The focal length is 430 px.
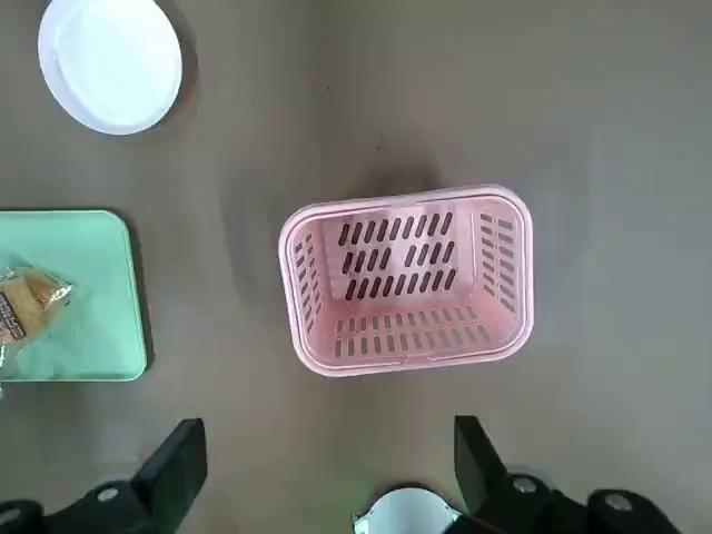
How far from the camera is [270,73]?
56.7 cm

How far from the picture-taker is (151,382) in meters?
0.681

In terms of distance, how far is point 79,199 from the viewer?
613 mm

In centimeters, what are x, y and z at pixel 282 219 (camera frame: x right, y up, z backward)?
(-10.7, 7.0, -61.4)

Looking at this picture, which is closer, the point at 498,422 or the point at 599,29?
the point at 599,29

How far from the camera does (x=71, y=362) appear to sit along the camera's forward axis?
672 millimetres

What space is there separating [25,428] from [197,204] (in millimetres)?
489

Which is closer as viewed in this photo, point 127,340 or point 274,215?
point 274,215

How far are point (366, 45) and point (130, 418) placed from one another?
67.3 cm

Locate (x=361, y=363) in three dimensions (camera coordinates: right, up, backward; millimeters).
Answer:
(4, -109, -497)

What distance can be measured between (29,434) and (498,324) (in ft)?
2.519

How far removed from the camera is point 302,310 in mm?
495

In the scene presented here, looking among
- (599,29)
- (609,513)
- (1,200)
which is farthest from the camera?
(1,200)

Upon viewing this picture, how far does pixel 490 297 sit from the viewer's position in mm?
580

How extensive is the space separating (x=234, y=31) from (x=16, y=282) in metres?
0.435

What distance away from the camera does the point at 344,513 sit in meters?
0.733

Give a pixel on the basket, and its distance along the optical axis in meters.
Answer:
(406, 278), 0.629 meters

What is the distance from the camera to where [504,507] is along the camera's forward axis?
90 mm
